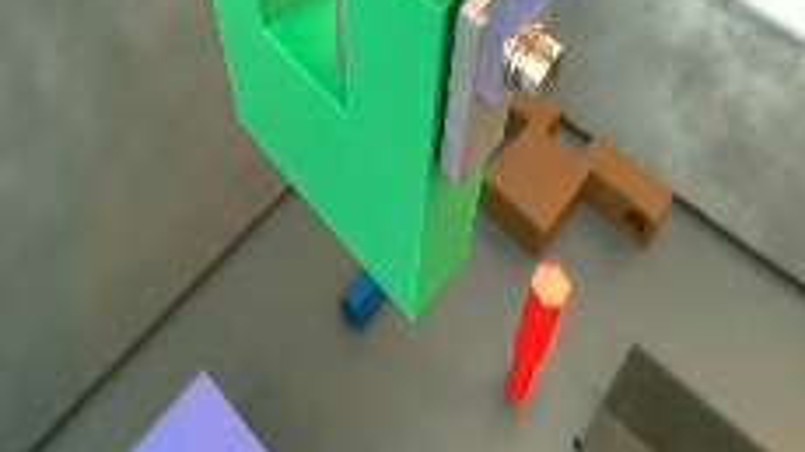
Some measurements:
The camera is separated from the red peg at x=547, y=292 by 0.309 metres.
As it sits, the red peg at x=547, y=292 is 0.100 metres tall.
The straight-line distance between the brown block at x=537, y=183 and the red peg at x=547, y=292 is 0.144 metres.
